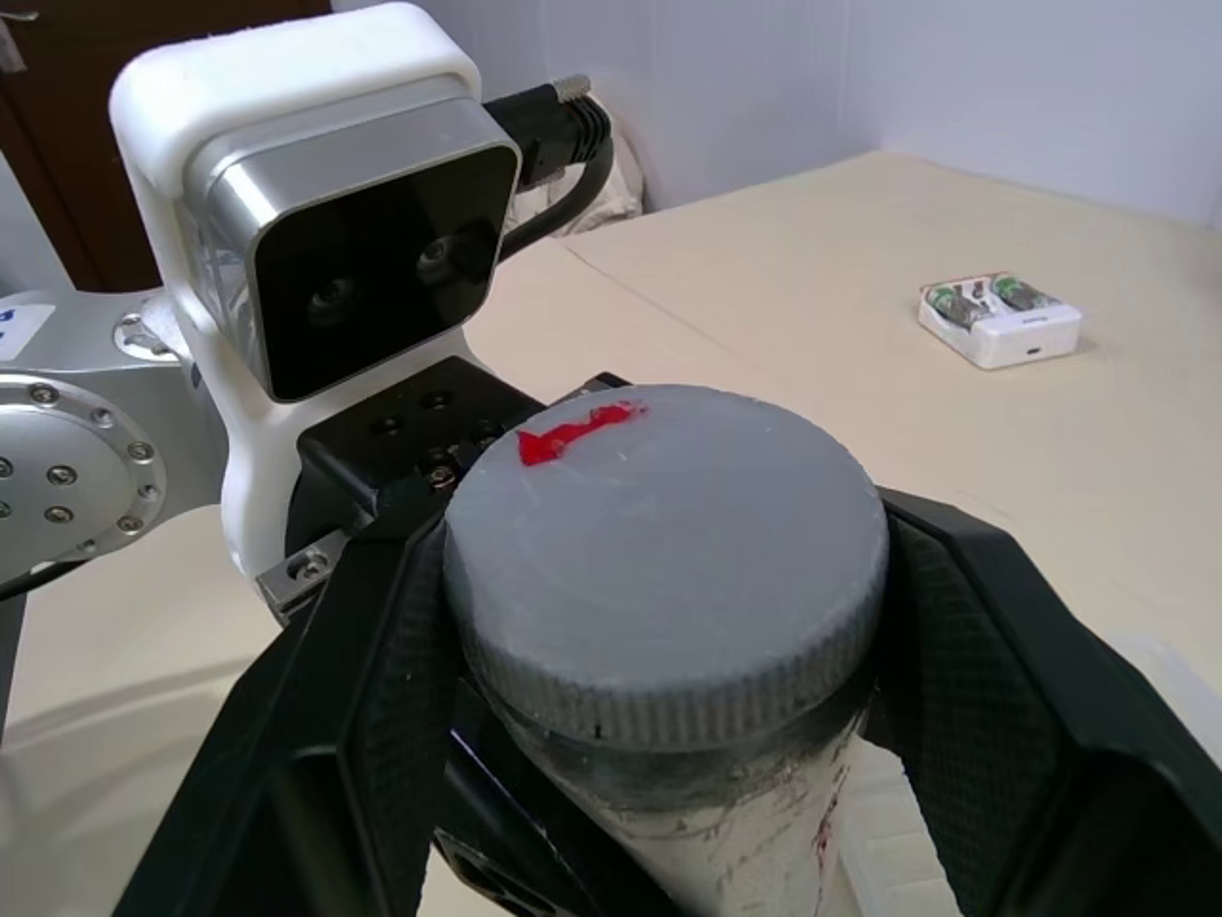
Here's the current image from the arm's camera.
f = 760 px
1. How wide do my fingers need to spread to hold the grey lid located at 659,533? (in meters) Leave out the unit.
0.046
